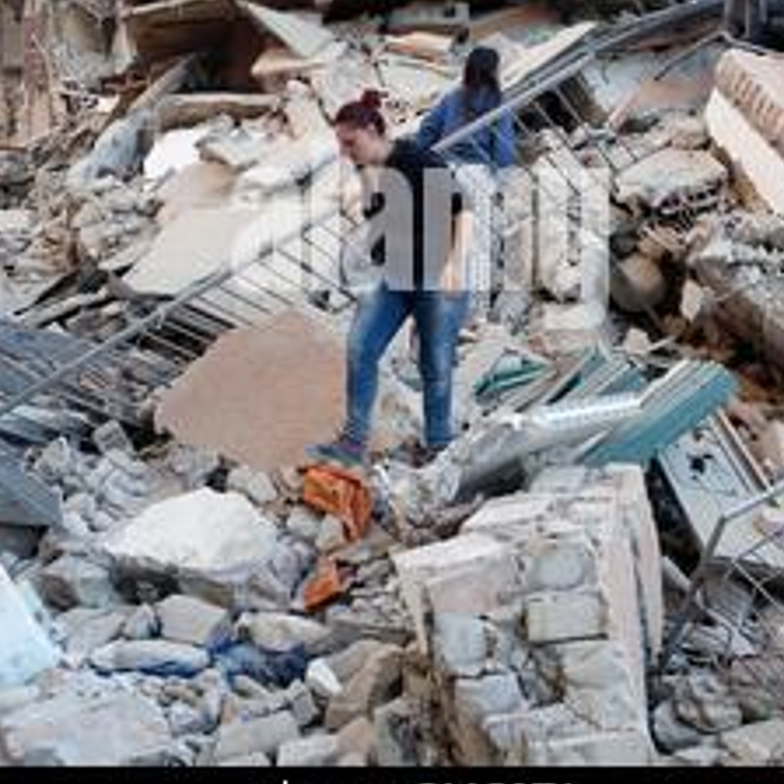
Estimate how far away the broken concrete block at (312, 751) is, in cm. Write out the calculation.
Edges: (276, 752), (341, 751)
Real size: about 14.2 cm
Apparent size = sqrt((341 - 276)^2 + (752 - 751)^2) = 65 px
Focal length: about 1310 px
Distance from the camera = focal length * real size / apparent size = 1310 * 14.2 / 65 = 286.2 cm
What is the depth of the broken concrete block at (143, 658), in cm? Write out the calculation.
Edges: (92, 654), (210, 662)
Real size: about 30.8 cm
Apparent size = sqrt((210 - 92)^2 + (662 - 654)^2) = 118 px
Distance from the camera = focal length * real size / apparent size = 1310 * 30.8 / 118 = 341.9 cm
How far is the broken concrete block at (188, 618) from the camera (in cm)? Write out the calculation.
Edges: (154, 611), (230, 627)
Real size: about 21.5 cm
Apparent size = sqrt((230 - 154)^2 + (627 - 611)^2) = 78 px
Distance from the camera = focal length * real size / apparent size = 1310 * 21.5 / 78 = 361.1 cm
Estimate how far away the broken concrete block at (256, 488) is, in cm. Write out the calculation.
Edges: (229, 470), (280, 499)
Real size: about 19.7 cm
Apparent size = sqrt((280 - 229)^2 + (499 - 470)^2) = 59 px
Distance from the camera = focal length * real size / apparent size = 1310 * 19.7 / 59 = 437.4 cm
